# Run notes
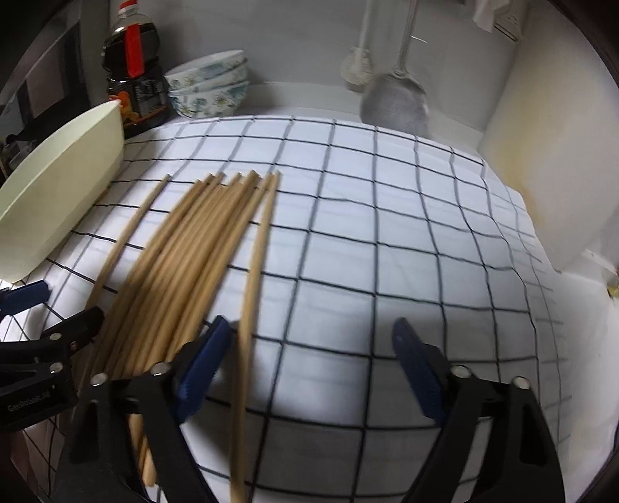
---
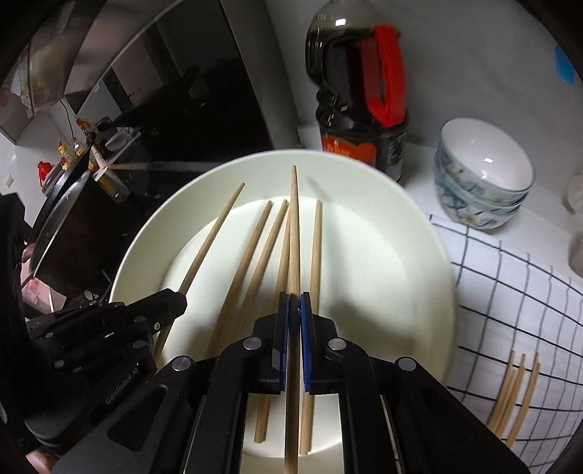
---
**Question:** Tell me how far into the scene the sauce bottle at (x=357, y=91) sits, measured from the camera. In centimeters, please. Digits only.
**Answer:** 15.6

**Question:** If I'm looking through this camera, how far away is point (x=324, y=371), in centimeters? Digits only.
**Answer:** 6.9

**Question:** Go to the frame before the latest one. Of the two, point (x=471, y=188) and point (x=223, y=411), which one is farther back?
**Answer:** point (x=471, y=188)

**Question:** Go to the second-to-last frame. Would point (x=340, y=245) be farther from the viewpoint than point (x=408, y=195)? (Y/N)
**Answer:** N

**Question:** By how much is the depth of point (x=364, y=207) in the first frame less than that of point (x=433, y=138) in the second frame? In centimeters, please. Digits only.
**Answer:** 5.0

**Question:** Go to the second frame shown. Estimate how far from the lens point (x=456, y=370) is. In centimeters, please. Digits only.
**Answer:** 13.8

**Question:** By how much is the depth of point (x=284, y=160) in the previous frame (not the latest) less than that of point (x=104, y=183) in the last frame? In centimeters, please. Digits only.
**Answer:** 52.9

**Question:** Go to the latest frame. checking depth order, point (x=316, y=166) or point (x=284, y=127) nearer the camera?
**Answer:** point (x=316, y=166)

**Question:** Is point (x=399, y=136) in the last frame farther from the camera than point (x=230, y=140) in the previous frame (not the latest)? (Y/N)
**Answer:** N

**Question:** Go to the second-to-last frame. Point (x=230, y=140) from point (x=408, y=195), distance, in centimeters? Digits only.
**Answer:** 19.1

